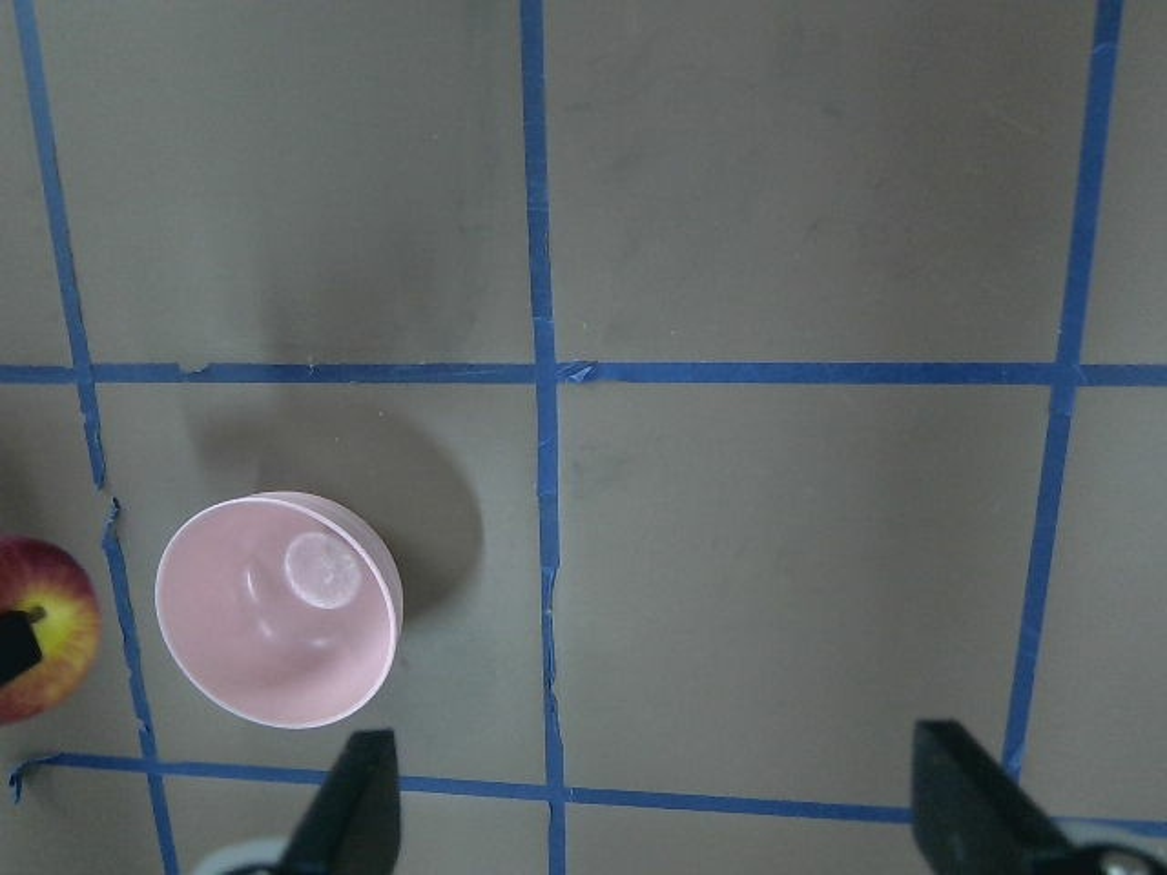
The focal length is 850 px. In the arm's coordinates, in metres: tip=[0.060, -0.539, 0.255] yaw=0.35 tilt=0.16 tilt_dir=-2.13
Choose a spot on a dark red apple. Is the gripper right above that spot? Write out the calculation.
Dark red apple: at (46, 591)
Where the gripper would land: (681, 453)
Offset right in the picture: about -0.260 m
Offset up in the picture: about -0.038 m
Picture right, in the arm's axes = (cos(yaw), sin(yaw)) = (cos(0.35), sin(0.35)) = (0.939, 0.343)
Picture up, in the arm's axes = (-sin(yaw), cos(yaw)) = (-0.343, 0.939)
Move = offset right * picture right + offset up * picture up = -0.260 * (0.939, 0.343) + (-0.038) * (-0.343, 0.939) = (-0.231, -0.125) m
Goal = tip + move = (0.060, -0.539) + (-0.231, -0.125) = (-0.171, -0.664) m
Length of the move = sqrt((-0.231)^2 + (-0.125)^2) = 0.263 m
Lined up (within 0.02 m)? 0.263 >= 0.02, so no
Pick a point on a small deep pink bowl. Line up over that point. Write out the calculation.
Small deep pink bowl: at (278, 587)
Where the gripper would land: (681, 453)
Offset right in the picture: about -0.218 m
Offset up in the picture: about -0.078 m
Picture right, in the arm's axes = (cos(yaw), sin(yaw)) = (cos(0.35), sin(0.35)) = (0.939, 0.343)
Picture up, in the arm's axes = (-sin(yaw), cos(yaw)) = (-0.343, 0.939)
Move = offset right * picture right + offset up * picture up = -0.218 * (0.939, 0.343) + (-0.078) * (-0.343, 0.939) = (-0.178, -0.148) m
Goal = tip + move = (0.060, -0.539) + (-0.178, -0.148) = (-0.118, -0.687) m
Length of the move = sqrt((-0.178)^2 + (-0.148)^2) = 0.231 m
Lined up before moving (within 0.02 m)? 0.231 >= 0.02, so no
